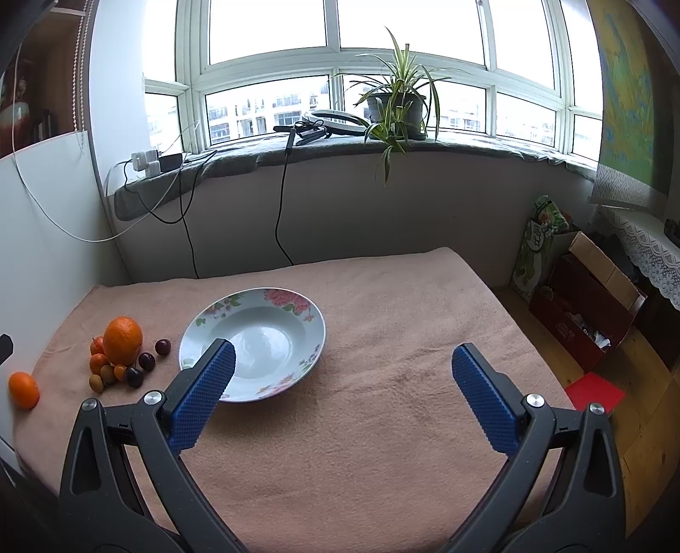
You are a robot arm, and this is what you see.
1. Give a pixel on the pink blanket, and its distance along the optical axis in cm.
<382, 425>, 20.5 cm
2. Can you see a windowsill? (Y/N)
Y.
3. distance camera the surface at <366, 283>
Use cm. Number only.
40.3
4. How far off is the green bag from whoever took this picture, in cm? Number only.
59.4
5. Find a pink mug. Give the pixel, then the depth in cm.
Not visible.
